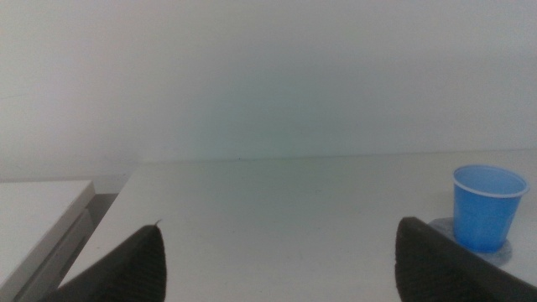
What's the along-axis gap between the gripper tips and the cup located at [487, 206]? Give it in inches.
about 9.3in
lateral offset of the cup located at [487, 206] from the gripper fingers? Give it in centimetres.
right: 21.7cm
